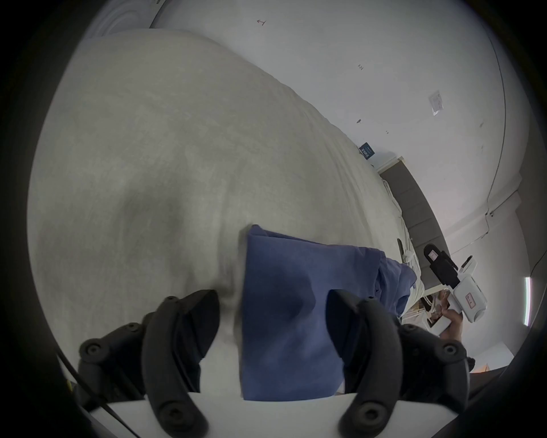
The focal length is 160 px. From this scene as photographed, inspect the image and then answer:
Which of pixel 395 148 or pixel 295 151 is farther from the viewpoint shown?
pixel 395 148

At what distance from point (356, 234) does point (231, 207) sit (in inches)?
10.31

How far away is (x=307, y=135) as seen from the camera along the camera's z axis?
0.371m

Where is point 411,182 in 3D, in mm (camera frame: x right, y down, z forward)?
(1187, -317, 1041)

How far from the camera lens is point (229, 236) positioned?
12.4 centimetres

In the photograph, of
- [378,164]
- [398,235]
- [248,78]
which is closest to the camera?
[248,78]

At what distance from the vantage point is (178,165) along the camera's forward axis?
116mm

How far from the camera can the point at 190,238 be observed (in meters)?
0.102

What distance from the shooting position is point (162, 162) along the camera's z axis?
0.106m

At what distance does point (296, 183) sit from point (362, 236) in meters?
0.207

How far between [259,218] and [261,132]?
155mm

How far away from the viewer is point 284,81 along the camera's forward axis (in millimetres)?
784

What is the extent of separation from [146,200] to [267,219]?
0.107 meters

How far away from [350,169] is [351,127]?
84.6 cm

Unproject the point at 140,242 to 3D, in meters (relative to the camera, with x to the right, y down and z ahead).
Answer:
(-0.083, 0.014, 0.078)

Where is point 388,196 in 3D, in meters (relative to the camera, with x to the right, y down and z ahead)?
(0.865, -0.177, 1.021)

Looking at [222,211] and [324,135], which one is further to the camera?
[324,135]

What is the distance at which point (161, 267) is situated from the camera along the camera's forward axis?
82mm

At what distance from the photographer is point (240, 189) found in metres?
0.151

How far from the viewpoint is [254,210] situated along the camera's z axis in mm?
151

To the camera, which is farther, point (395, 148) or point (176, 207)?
point (395, 148)

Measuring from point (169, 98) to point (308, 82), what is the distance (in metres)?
1.043

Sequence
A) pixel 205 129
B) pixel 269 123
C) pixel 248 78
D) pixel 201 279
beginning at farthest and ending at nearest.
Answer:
pixel 248 78 > pixel 269 123 > pixel 205 129 > pixel 201 279
